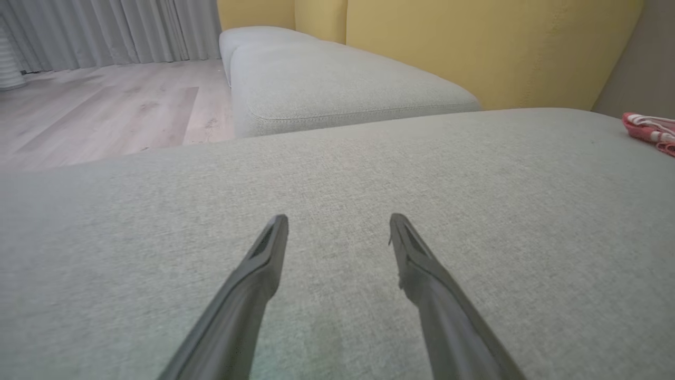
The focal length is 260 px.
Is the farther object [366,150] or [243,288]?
[366,150]

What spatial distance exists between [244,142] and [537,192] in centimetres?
27.6

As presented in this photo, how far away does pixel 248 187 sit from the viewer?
194 mm

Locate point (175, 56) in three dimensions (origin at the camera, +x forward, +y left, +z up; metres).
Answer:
(2.785, 1.812, 1.619)

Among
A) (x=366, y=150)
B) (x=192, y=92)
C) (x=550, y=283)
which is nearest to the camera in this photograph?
(x=550, y=283)

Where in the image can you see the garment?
(650, 129)

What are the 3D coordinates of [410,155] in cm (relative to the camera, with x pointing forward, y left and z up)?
(23.7, -6.6, 4.3)

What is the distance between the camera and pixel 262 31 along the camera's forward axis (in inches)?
64.50

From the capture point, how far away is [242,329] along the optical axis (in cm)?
6.3

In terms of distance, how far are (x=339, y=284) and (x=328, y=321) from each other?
0.019 metres

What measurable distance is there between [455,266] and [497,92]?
67.1cm

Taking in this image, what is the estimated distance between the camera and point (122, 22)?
246.7 cm

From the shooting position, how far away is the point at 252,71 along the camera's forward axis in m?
0.701

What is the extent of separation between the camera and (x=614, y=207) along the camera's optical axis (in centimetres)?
18.2

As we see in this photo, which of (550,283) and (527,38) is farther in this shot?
(527,38)

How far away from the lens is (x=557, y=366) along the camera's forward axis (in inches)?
3.94

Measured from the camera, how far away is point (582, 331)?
0.363ft

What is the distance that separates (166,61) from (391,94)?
327.2cm
